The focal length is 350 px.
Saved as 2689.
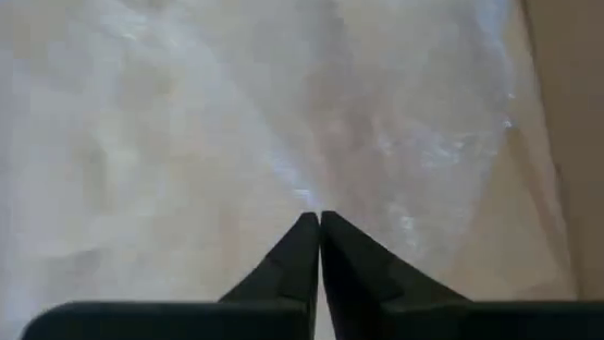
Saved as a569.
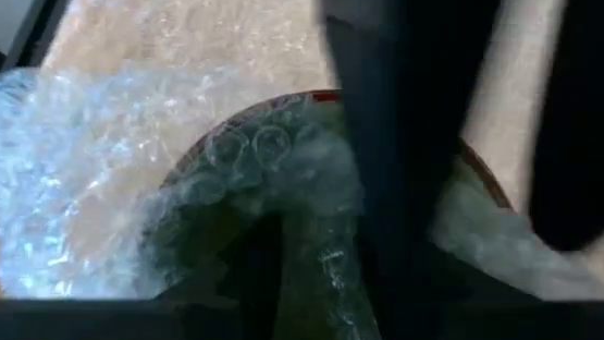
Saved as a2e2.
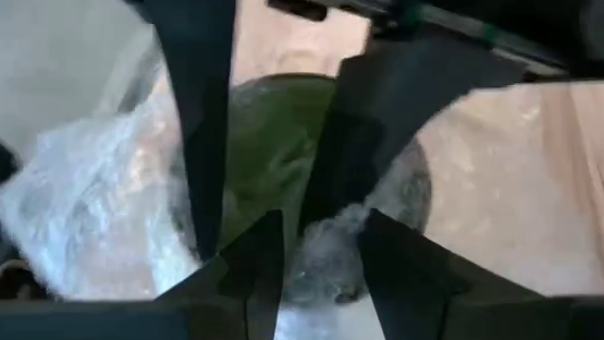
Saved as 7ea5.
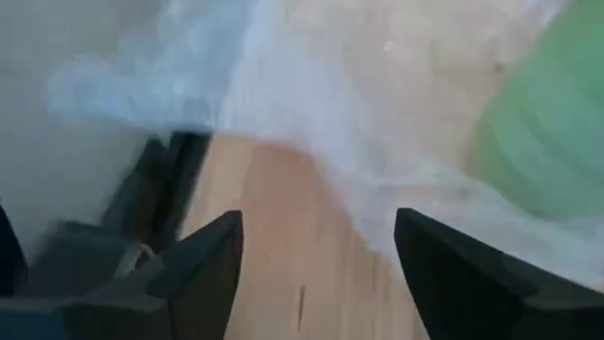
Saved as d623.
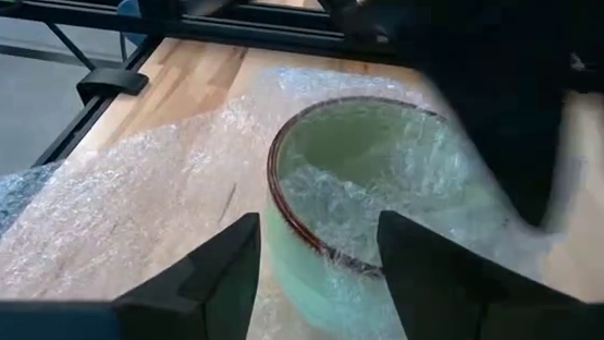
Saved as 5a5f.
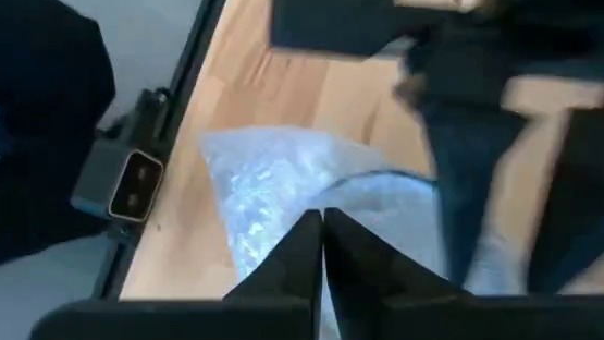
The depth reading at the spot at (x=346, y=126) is 25.9 cm.
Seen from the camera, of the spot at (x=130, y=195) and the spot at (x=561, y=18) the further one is the spot at (x=130, y=195).
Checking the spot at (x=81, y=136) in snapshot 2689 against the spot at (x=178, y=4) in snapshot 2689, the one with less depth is the spot at (x=81, y=136) in snapshot 2689.
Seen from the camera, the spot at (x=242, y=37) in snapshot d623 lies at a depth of 37.4 cm.
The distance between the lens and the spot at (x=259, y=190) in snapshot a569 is 10.2 cm.
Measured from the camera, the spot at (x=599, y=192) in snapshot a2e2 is 22.7 cm away.
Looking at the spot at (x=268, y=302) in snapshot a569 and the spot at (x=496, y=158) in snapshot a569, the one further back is the spot at (x=496, y=158) in snapshot a569.
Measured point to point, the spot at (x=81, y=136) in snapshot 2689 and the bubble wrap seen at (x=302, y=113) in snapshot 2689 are 13.6 cm apart.
